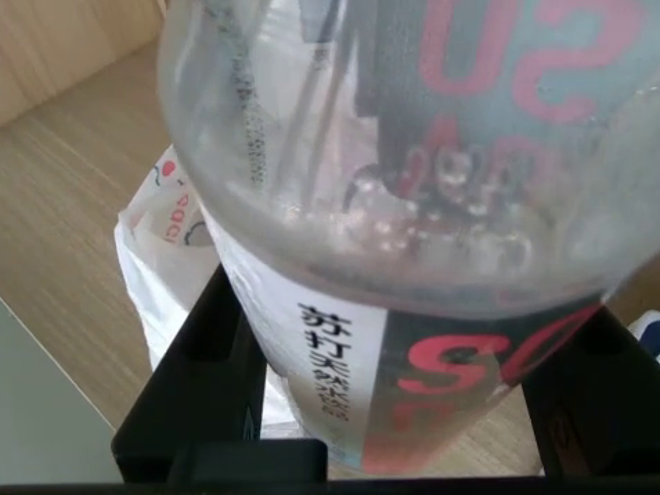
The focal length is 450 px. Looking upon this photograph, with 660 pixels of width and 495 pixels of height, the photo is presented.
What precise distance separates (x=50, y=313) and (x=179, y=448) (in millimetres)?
327

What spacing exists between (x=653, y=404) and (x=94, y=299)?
13.99 inches

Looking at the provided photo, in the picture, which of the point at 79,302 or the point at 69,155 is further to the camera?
the point at 69,155

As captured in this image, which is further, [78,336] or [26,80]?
[26,80]

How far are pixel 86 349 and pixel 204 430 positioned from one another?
0.291 meters

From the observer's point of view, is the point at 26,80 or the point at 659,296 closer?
the point at 659,296

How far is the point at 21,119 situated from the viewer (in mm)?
489

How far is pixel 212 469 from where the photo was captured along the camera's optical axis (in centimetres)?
6.3

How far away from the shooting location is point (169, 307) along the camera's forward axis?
225 millimetres

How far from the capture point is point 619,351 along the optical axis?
3.10 inches

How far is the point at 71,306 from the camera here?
1.112ft

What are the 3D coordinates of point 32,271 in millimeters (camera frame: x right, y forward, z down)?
(-235, 362, 19)

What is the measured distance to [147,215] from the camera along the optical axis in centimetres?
28.5

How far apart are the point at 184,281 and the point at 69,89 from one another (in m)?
0.401

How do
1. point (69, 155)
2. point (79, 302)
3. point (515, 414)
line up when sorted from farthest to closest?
point (69, 155), point (79, 302), point (515, 414)

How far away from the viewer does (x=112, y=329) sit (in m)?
0.326

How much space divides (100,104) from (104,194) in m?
0.149

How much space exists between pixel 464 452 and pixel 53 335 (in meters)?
0.290

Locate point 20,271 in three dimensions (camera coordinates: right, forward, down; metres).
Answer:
(-0.246, 0.362, 0.019)

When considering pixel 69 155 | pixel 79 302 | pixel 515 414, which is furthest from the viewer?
pixel 69 155

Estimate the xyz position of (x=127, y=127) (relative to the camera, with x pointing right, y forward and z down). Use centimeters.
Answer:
(-20.9, 47.2, -12.4)

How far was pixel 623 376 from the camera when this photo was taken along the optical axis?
2.92 inches

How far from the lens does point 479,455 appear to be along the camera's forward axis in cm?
26.3
